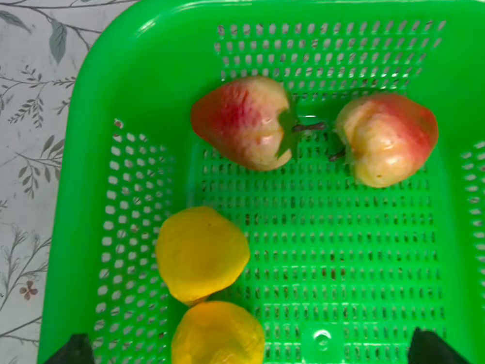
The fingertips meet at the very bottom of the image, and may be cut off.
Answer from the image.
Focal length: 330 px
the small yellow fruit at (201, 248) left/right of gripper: Left
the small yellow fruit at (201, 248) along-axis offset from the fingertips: 86 millimetres
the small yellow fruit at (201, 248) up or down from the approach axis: Down
